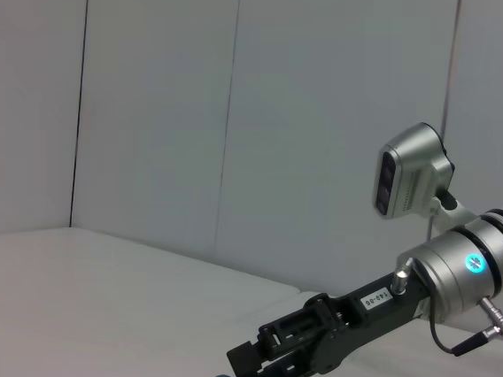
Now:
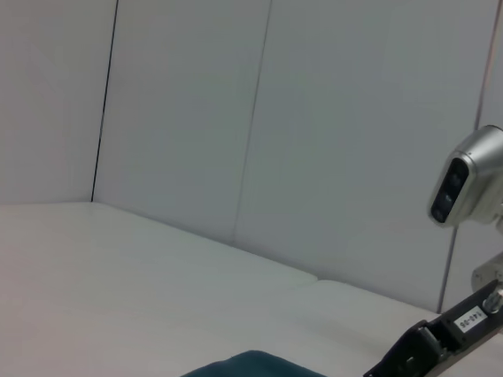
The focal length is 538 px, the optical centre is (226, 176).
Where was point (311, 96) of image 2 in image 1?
[280, 112]
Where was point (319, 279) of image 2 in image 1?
[299, 291]
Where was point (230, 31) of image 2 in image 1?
[198, 51]
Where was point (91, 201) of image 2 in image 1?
[69, 226]
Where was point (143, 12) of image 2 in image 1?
[110, 37]
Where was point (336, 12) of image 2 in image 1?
[299, 29]
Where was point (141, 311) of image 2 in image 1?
[122, 338]
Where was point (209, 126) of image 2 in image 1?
[182, 146]
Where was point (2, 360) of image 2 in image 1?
out of view
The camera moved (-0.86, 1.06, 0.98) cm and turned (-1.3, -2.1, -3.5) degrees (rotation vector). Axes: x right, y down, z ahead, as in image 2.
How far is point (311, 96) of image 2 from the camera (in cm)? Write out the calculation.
In image 1: (280, 112)
Lens distortion: small
Without the rotation = (280, 112) rotated by (1.3, 2.1, 3.5) degrees = (304, 103)
Disparity in x = 304 - 311 = -7 px, too small to triangulate
Estimated depth ≈ 94.8 cm
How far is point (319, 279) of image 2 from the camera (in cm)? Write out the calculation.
In image 1: (299, 291)
Lens distortion: small
Without the rotation = (299, 291) rotated by (1.3, 2.1, 3.5) degrees = (312, 284)
Disparity in x = 312 - 319 = -7 px, too small to triangulate
Estimated depth ≈ 94.2 cm
